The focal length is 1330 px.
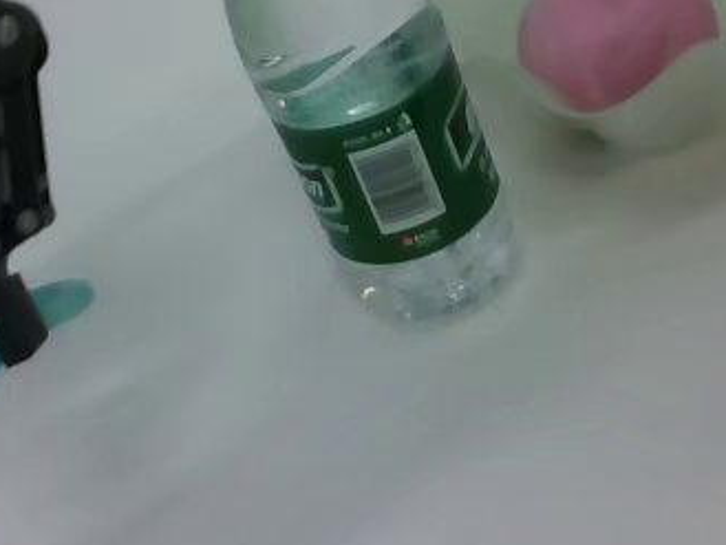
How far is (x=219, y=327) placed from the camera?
1.534ft

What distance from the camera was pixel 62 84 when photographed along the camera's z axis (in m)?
0.676

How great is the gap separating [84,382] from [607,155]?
20.0 centimetres

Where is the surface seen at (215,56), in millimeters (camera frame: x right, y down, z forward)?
(-71, -104, 639)

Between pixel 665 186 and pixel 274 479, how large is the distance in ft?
0.524

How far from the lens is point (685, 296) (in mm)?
398

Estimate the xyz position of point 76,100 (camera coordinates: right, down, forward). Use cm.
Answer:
(-14.2, -8.5, 65.6)

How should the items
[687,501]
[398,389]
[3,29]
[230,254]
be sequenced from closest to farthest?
[3,29]
[687,501]
[398,389]
[230,254]

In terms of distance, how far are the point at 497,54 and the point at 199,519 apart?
8.20 inches

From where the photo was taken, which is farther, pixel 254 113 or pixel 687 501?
pixel 254 113

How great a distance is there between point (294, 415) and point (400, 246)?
0.208 feet

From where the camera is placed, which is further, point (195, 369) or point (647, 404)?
point (195, 369)

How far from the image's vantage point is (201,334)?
1.538ft

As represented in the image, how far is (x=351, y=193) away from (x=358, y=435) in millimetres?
73

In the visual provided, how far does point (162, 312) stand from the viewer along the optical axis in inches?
19.20

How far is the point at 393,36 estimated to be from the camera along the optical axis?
37.3cm

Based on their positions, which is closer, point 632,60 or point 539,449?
point 539,449

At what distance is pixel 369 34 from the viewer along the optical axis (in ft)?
1.213

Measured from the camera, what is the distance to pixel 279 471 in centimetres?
40.2

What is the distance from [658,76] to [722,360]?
107mm

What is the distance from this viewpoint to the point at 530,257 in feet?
1.435

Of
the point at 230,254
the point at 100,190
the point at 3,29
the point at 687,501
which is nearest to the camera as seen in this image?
the point at 3,29

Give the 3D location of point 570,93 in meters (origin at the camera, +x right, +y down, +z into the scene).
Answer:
(0.069, -0.059, 0.441)
